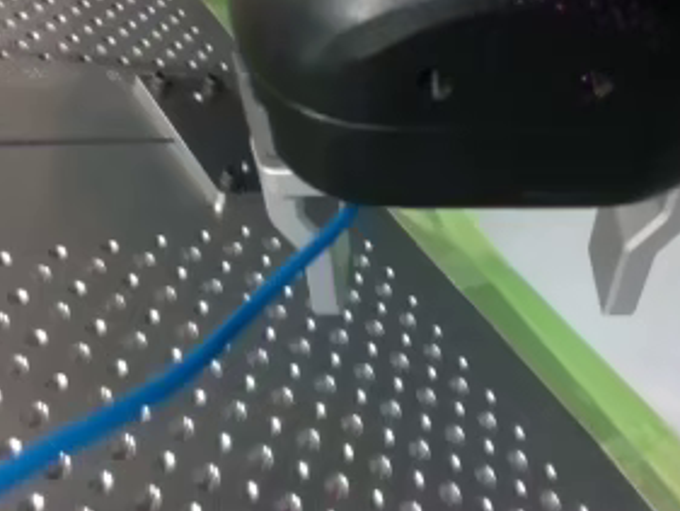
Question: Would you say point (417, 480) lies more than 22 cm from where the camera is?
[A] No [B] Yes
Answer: B

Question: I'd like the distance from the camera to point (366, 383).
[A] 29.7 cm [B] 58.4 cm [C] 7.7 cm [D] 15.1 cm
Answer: A

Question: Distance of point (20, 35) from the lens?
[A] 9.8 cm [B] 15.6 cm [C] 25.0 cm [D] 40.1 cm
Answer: D

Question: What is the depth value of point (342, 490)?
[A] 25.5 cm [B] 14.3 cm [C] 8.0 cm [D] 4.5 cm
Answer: A

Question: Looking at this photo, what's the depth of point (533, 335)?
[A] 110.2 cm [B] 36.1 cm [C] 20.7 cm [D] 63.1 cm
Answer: B

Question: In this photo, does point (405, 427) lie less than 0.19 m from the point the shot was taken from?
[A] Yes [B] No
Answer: B

